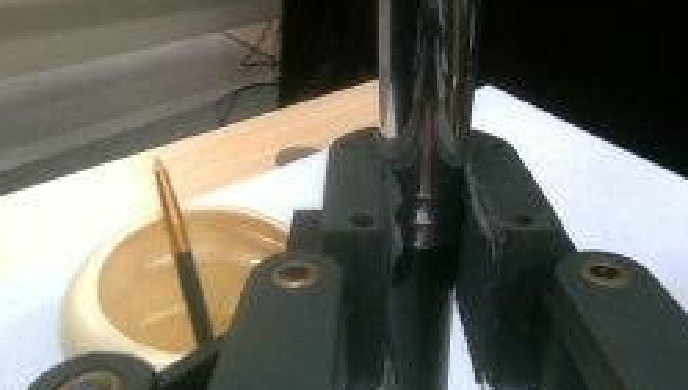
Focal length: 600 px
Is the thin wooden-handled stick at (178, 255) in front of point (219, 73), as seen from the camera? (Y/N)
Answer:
Y
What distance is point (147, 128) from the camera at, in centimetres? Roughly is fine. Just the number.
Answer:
176
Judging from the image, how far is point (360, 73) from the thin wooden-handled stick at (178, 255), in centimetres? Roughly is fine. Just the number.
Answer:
147
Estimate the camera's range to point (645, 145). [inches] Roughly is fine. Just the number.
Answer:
41
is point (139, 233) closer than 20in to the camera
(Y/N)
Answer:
Y
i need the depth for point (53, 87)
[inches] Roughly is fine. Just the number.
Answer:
65
